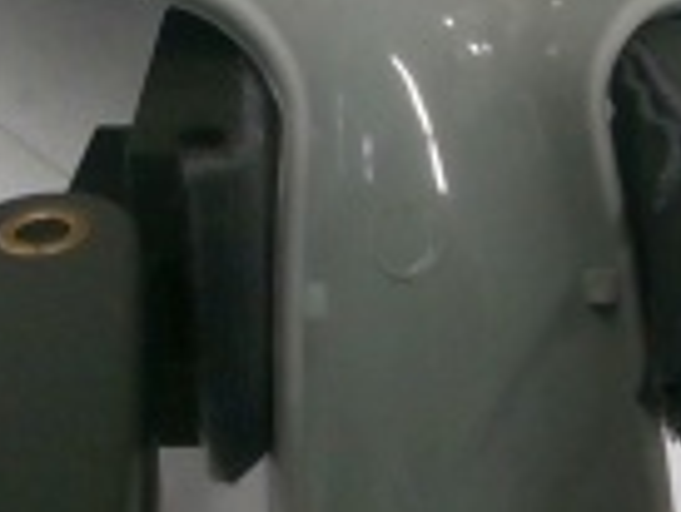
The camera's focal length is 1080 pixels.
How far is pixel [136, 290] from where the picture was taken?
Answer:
approx. 0.071 metres
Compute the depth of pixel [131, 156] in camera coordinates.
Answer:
approx. 0.077 metres
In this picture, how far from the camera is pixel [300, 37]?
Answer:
approx. 0.092 metres
